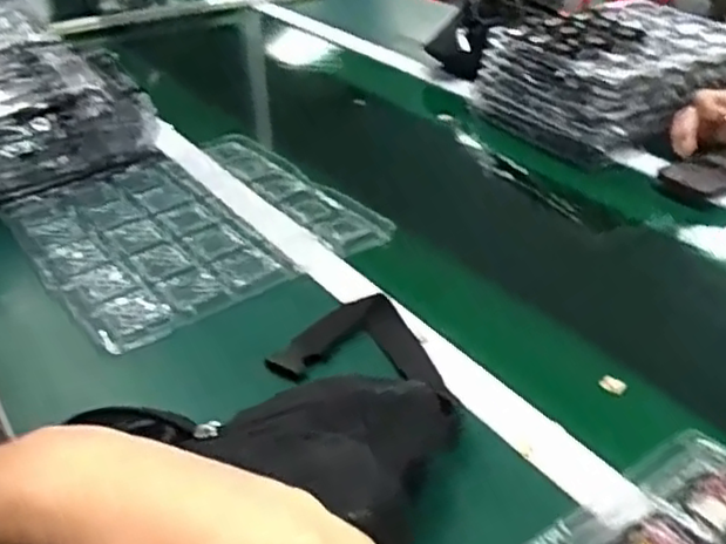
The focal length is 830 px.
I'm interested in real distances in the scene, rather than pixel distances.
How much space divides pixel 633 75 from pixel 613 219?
0.19 m

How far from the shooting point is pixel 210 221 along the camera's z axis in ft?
2.92

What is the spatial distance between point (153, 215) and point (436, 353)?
0.38m

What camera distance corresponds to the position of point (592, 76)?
3.302 feet

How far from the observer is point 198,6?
1.69 m

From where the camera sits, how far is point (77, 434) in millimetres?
326

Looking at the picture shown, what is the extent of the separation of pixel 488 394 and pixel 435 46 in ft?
2.56

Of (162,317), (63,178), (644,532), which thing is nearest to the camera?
(644,532)

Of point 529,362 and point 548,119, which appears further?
point 548,119

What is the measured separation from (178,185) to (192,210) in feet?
0.22

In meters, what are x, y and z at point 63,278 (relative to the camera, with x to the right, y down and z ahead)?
(-0.299, 0.006, 0.840)

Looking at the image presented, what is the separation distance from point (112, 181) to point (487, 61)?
51.9cm

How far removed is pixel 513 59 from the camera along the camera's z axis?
109.9 centimetres

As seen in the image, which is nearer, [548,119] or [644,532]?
[644,532]

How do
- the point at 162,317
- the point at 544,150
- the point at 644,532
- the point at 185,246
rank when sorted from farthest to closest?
the point at 544,150 > the point at 185,246 > the point at 162,317 > the point at 644,532

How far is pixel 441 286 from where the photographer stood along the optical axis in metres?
0.90

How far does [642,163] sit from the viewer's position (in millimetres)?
1034

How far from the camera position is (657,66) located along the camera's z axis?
1.03 metres

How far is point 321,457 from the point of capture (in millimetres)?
496

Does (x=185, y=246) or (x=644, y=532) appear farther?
(x=185, y=246)

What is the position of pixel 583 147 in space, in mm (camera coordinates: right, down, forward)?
(274, -155, 1022)

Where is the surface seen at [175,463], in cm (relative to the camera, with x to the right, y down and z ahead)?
(-7.1, 7.3, 31.8)

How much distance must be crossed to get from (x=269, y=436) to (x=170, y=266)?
1.233 feet
